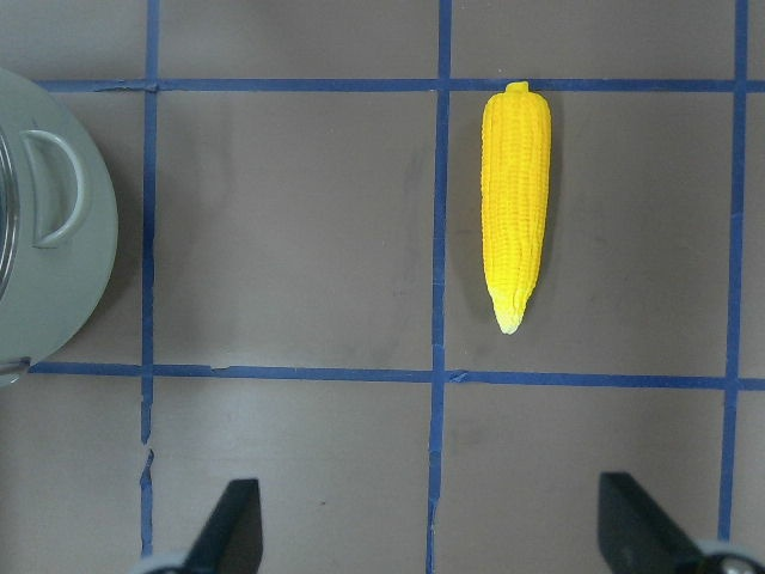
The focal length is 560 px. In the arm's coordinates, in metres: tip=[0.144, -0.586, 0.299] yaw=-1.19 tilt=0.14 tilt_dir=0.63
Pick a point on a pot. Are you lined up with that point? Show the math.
Pot: pixel (56, 191)
Where the gripper would land: (416, 371)
Gap right in the image ≈ -0.228 m
Gap up in the image ≈ 0.131 m
Image right, in the arm's axes = (cos(yaw), sin(yaw)) = (cos(-1.19), sin(-1.19)) = (0.372, -0.928)
Image up, in the arm's axes = (-sin(yaw), cos(yaw)) = (0.928, 0.372)
Move = gap right · image right + gap up · image up = -0.228 · (0.372, -0.928) + 0.131 · (0.928, 0.372) = (0.037, 0.260) m
Target = tip + move = (0.144, -0.586) + (0.037, 0.260) = (0.181, -0.326) m
Distance to move = √(0.037² + 0.260²) = 0.263 m
Lined up (within 0.02 m)? 0.263 ≥ 0.02, so no
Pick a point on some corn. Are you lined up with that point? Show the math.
Corn: pixel (516, 114)
Where the gripper would land: (416, 371)
Gap right in the image ≈ 0.076 m
Gap up in the image ≈ 0.193 m
Image right, in the arm's axes = (cos(yaw), sin(yaw)) = (cos(-1.19), sin(-1.19)) = (0.372, -0.928)
Image up, in the arm's axes = (-sin(yaw), cos(yaw)) = (0.928, 0.372)
Move = gap right · image right + gap up · image up = 0.076 · (0.372, -0.928) + 0.193 · (0.928, 0.372) = (0.207, 0.001) m
Target = tip + move = (0.144, -0.586) + (0.207, 0.001) = (0.351, -0.585) m
Distance to move = √(0.207² + 0.001²) = 0.207 m
Lined up (within 0.02 m)? 0.207 ≥ 0.02, so no
